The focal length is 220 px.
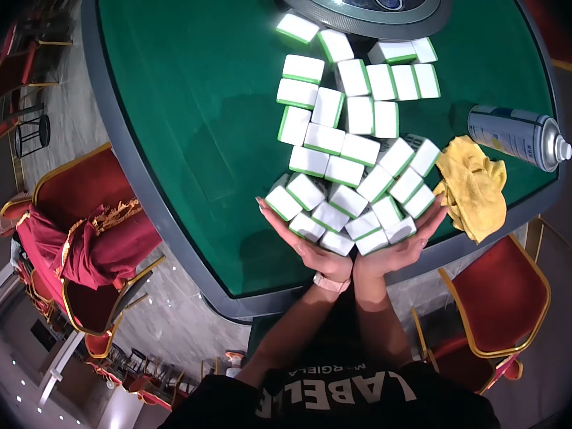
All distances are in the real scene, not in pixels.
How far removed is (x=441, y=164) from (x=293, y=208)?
0.760 feet

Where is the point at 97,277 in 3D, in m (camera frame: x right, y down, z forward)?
(-0.541, 0.179, 0.440)

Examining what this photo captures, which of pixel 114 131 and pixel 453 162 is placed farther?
pixel 114 131

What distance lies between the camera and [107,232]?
1.724ft

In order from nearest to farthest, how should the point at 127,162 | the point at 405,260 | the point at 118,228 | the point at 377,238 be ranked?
1. the point at 405,260
2. the point at 377,238
3. the point at 127,162
4. the point at 118,228

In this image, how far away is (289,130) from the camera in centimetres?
23.0

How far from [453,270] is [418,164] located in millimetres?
1661

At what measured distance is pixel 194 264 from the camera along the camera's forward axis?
405 mm

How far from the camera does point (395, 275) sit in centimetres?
38.2

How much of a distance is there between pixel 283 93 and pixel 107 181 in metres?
0.661

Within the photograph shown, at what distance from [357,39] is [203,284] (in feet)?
1.624

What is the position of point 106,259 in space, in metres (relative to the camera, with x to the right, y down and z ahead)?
(-0.536, 0.132, 0.487)

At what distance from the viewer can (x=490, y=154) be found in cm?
23.6

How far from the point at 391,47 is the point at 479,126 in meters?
0.172

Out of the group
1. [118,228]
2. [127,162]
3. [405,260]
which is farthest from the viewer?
[118,228]

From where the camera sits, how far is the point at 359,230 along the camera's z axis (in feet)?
0.892

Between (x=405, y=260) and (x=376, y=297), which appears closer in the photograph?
(x=405, y=260)

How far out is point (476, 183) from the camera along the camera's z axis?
0.230m

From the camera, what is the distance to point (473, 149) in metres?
0.234

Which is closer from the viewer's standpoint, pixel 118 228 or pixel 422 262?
pixel 422 262

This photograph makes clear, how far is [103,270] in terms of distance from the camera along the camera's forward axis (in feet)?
1.556

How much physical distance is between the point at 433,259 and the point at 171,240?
50.5cm

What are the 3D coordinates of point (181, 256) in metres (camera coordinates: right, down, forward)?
(-0.213, 0.085, 0.407)
